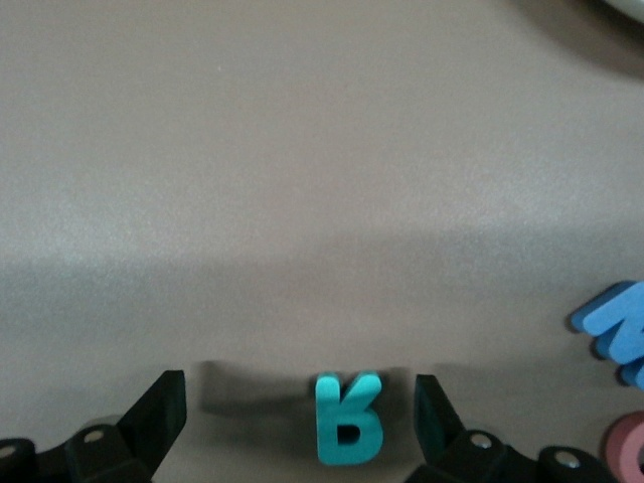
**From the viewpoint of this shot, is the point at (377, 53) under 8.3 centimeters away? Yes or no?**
no

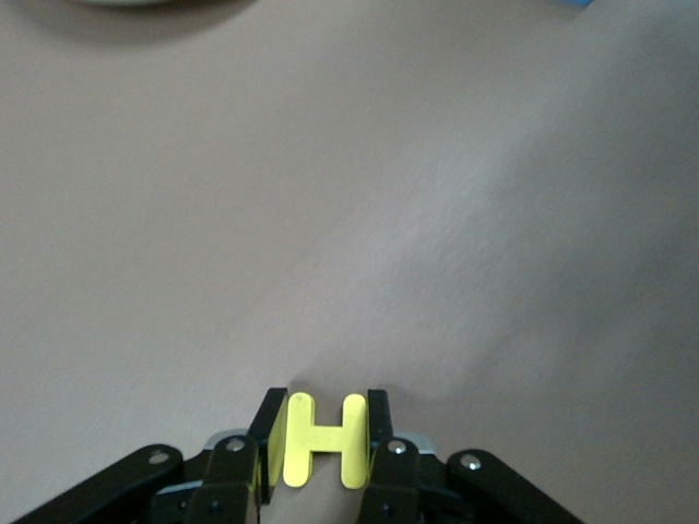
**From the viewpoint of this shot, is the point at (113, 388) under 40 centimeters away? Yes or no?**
yes

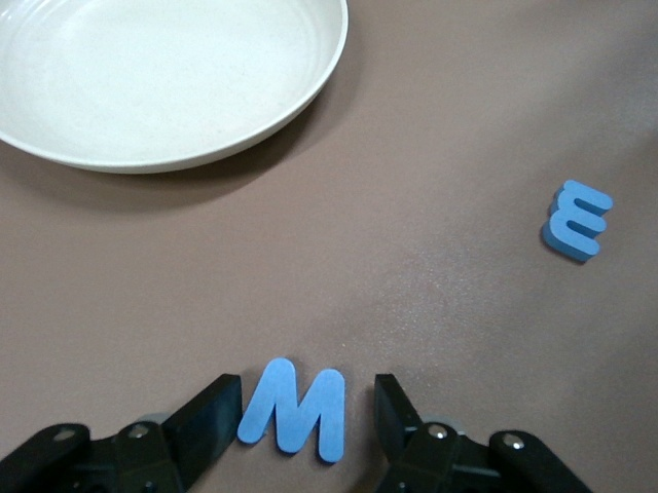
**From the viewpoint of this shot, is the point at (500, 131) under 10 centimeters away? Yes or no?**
no

